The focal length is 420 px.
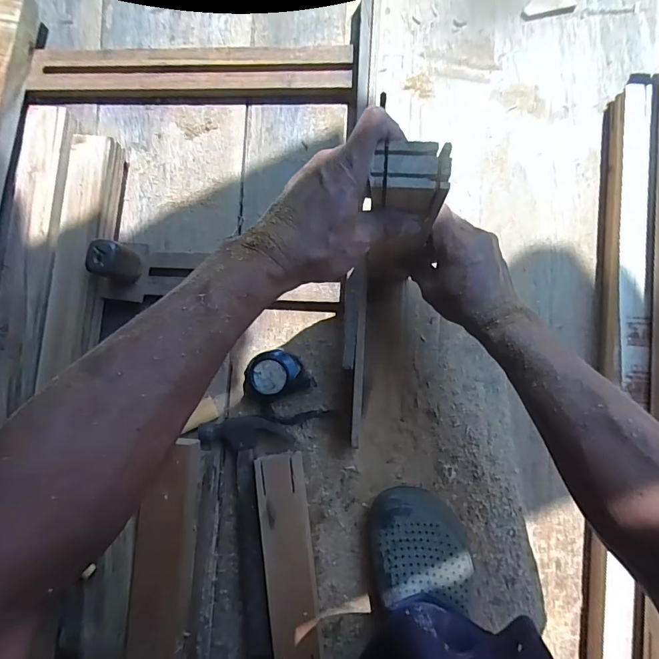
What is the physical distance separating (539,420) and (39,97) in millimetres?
725

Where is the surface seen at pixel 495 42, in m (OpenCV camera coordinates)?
(0.216, -0.373, 0.546)

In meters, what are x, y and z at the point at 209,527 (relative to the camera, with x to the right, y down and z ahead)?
(-0.149, 0.246, 0.520)

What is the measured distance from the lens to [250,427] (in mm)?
511

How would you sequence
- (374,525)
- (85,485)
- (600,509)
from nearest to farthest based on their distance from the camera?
(85,485) < (600,509) < (374,525)

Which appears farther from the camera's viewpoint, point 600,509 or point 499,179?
point 499,179

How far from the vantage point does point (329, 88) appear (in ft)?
1.80

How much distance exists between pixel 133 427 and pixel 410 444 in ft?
1.18

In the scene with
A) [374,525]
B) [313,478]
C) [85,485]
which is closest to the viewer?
[85,485]

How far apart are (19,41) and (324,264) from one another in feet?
1.93

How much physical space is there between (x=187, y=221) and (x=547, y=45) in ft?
1.71

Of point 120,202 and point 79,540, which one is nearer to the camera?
point 79,540

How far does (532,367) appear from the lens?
34.4 cm

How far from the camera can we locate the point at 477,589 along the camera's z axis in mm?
485

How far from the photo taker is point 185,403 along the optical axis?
0.25 m

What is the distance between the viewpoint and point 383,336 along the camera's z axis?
0.51m

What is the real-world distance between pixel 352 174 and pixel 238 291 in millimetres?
105

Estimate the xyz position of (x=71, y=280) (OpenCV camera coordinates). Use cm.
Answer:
(-31.1, -5.9, 50.5)

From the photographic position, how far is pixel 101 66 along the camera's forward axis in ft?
1.86

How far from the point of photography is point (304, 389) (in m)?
0.52

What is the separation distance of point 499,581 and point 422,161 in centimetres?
47.1

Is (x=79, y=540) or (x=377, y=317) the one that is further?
(x=377, y=317)

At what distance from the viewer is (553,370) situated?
336 millimetres
